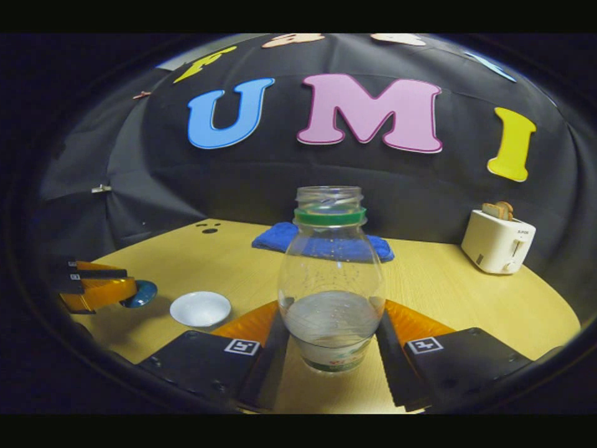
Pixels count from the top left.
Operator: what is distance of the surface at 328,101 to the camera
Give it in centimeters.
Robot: 46.0 cm
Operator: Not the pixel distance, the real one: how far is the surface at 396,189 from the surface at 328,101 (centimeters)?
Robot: 33.7 cm
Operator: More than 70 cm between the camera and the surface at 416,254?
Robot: nope
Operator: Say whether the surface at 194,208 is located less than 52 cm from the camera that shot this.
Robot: nope
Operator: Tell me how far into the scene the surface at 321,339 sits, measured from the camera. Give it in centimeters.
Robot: 9.3 cm
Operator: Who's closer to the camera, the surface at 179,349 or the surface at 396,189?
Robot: the surface at 179,349
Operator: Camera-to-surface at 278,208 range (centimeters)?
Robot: 62.8 cm
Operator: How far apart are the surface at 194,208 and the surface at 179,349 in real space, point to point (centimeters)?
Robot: 70.9 cm
